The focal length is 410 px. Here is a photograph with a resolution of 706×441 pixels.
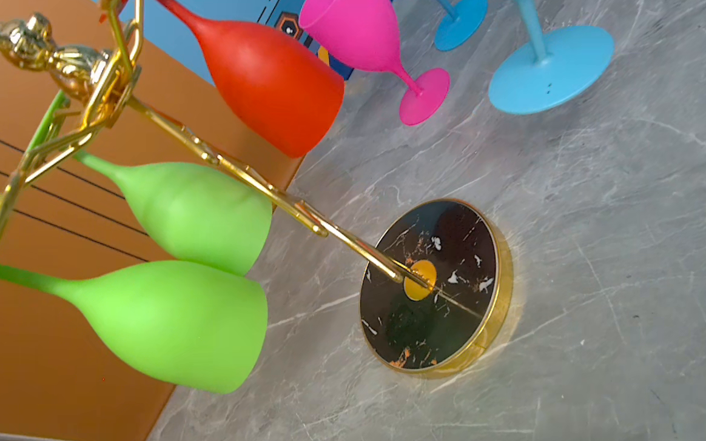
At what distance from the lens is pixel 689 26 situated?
30.7cm

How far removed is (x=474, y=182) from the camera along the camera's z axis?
1.299ft

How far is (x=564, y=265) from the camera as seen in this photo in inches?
11.86

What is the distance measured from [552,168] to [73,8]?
0.581m

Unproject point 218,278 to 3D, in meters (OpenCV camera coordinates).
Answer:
(-0.095, 0.038, 0.285)

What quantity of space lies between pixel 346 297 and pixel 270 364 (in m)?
0.145

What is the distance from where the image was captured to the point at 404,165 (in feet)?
1.593

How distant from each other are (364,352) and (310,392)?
0.285 ft

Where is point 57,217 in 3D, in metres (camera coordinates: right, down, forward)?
(-0.415, -0.003, 0.576)

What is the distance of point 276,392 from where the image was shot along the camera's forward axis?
48.7 cm

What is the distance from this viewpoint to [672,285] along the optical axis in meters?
0.249

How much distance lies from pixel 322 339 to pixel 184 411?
327 millimetres

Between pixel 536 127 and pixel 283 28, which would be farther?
pixel 283 28

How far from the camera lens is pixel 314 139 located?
1.135 feet

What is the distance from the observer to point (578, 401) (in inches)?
10.19

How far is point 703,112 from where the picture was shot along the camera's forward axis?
0.908ft

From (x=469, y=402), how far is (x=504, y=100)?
0.209m

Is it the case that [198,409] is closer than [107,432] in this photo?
Yes

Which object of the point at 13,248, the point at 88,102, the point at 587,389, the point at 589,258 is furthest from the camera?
the point at 13,248

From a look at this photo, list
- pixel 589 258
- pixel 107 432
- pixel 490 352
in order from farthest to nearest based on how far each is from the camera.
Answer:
pixel 107 432 → pixel 490 352 → pixel 589 258

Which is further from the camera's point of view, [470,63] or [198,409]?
[198,409]

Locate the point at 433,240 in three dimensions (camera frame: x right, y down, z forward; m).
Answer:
(0.075, 0.018, 0.377)

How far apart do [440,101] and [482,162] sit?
4.57 inches
